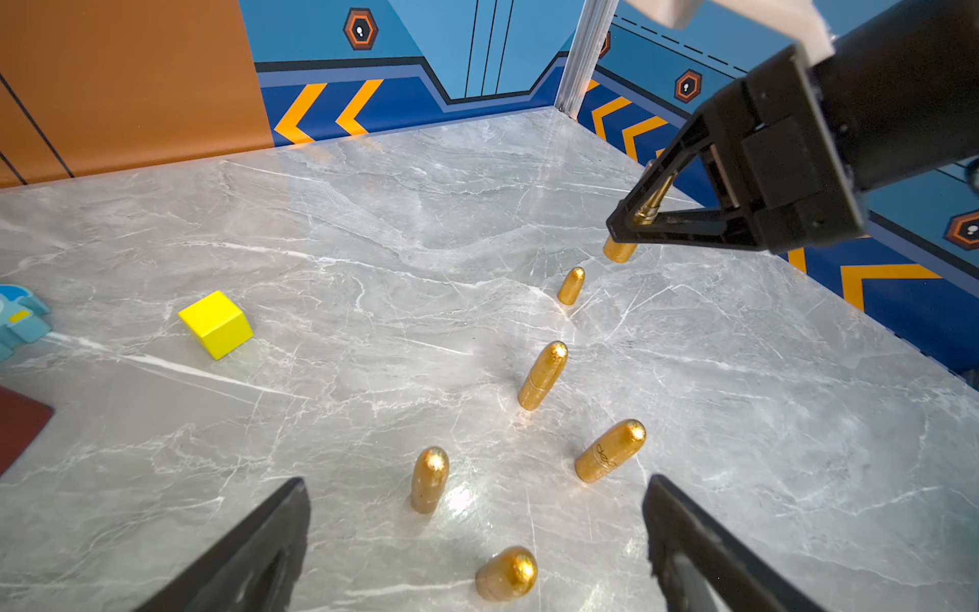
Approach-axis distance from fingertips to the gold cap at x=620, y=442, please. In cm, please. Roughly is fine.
Roughly 9 centimeters ahead of the tips.
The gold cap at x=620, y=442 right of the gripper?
Yes.
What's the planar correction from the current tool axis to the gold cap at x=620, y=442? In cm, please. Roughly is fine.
Go 9 centimeters to the right and 8 centimeters down.
